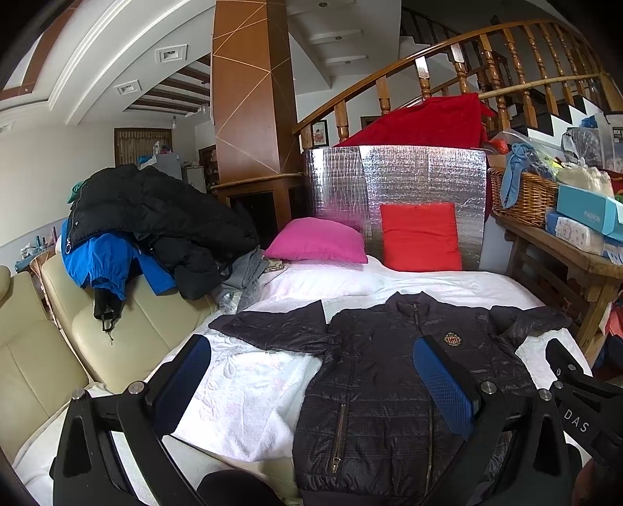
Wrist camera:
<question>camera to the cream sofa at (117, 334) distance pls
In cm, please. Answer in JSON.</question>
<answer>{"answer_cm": 47.5}</answer>
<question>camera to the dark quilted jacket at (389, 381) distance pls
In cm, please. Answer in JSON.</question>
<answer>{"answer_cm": 43.0}</answer>
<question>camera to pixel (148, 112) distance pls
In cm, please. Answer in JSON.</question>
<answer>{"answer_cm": 298.8}</answer>
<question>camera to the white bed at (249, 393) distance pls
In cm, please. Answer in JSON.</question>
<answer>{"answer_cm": 46.2}</answer>
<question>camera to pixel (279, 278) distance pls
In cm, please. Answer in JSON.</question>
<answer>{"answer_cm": 93.4}</answer>
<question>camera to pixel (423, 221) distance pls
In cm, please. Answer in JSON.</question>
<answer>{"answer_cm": 108.2}</answer>
